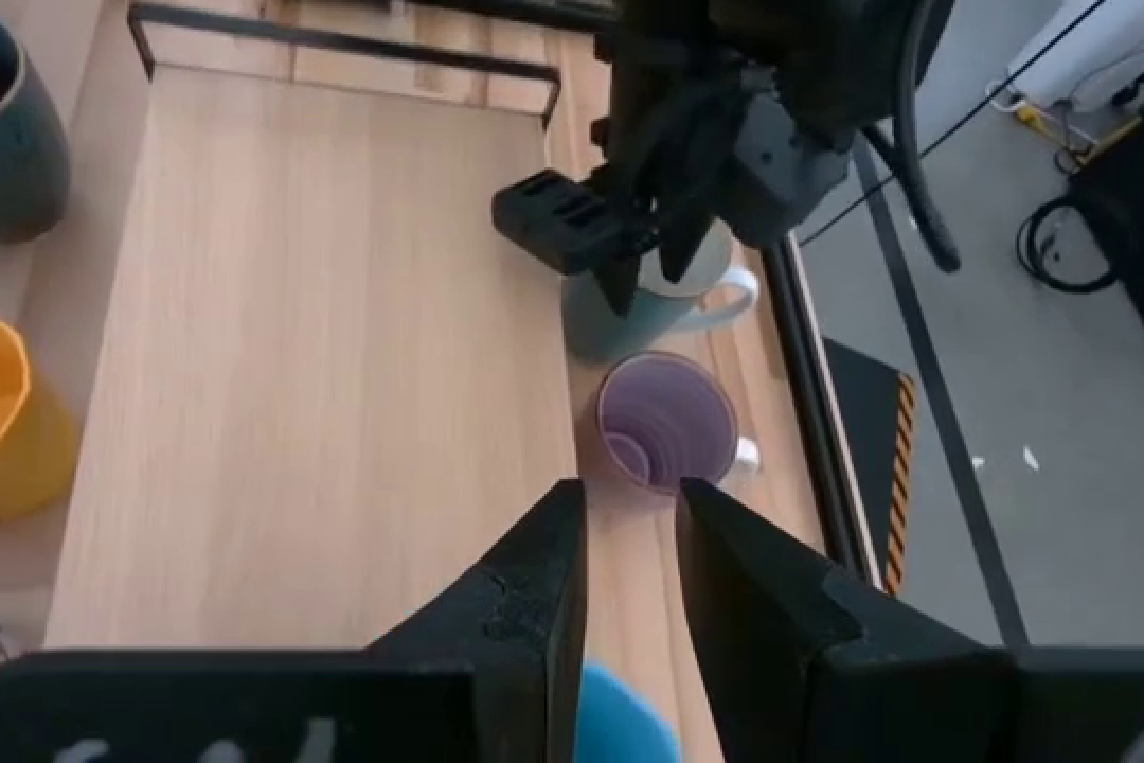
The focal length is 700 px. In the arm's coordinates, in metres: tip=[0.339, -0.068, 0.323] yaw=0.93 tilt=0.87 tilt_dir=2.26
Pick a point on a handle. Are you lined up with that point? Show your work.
Handle: pixel (702, 318)
Going straight down, the gripper lands at: (470, 644)
Gap right in the image ≈ 0.150 m
Gap up in the image ≈ 0.218 m
Image right, in the arm's axes = (cos(yaw), sin(yaw)) = (cos(0.93), sin(0.93)) = (0.598, 0.802)
Image up, in the arm's axes = (-sin(yaw), cos(yaw)) = (-0.802, 0.598)
Move = gap right × image right + gap up × image up = 0.150 × (0.598, 0.802) + 0.218 × (-0.802, 0.598) = (-0.085, 0.251) m
Target = tip + move = (0.339, -0.068) + (-0.085, 0.251) = (0.254, 0.183) m
Distance to move = √((-0.085)² + 0.251²) = 0.265 m
Lined up (within 0.02 m)? 0.265 ≥ 0.02, so no
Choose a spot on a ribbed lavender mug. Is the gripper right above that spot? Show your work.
Ribbed lavender mug: pixel (659, 437)
Going straight down, the gripper lands at: (470, 644)
Gap right in the image ≈ 0.131 m
Gap up in the image ≈ 0.147 m
Image right, in the arm's axes = (cos(yaw), sin(yaw)) = (cos(0.93), sin(0.93)) = (0.598, 0.802)
Image up, in the arm's axes = (-sin(yaw), cos(yaw)) = (-0.802, 0.598)
Move = gap right × image right + gap up × image up = 0.131 × (0.598, 0.802) + 0.147 × (-0.802, 0.598) = (-0.040, 0.193) m
Target = tip + move = (0.339, -0.068) + (-0.040, 0.193) = (0.299, 0.125) m
Distance to move = √((-0.040)² + 0.193²) = 0.197 m
Lined up (within 0.02 m)? 0.197 ≥ 0.02, so no
